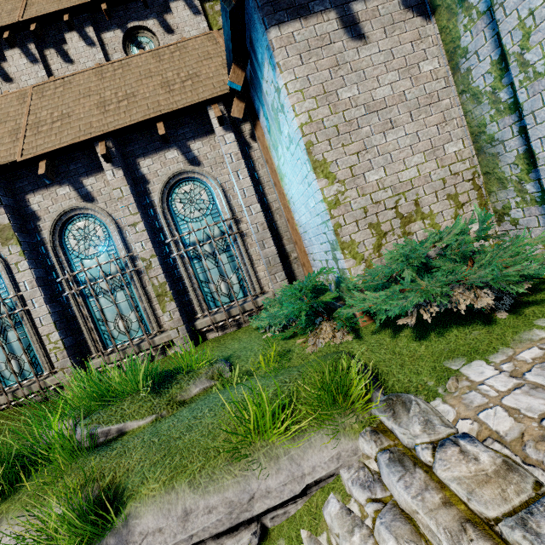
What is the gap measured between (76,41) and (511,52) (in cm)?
1294

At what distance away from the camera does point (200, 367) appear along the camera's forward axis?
17.2 ft

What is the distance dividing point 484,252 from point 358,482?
3.52 metres

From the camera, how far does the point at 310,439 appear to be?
308cm

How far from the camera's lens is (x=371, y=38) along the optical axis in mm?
4812

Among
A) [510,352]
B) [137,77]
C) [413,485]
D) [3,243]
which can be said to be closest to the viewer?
[413,485]

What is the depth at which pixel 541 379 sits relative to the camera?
8.31 ft

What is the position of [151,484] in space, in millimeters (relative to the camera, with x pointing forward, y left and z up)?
(2992, 1332, -2333)

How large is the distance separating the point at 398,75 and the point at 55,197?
8.51 metres

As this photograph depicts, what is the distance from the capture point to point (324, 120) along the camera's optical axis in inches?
189

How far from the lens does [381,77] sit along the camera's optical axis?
4.86 meters

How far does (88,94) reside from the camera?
7.84 meters

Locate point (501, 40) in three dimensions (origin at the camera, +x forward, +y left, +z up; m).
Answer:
(3.87, -3.24, 3.29)

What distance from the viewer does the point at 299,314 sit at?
17.3 feet

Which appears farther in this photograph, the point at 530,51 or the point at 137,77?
the point at 137,77

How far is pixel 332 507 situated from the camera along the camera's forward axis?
111 inches

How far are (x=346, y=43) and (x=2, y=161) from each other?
8319mm

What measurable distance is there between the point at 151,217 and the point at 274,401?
6.06 meters

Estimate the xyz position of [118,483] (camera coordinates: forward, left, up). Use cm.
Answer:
(325, 184, -252)

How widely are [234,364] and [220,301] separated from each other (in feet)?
7.47

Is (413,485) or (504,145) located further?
(504,145)

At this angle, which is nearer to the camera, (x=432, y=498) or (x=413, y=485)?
(x=432, y=498)

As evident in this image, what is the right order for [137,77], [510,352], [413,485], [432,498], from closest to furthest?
[432,498] → [413,485] → [510,352] → [137,77]
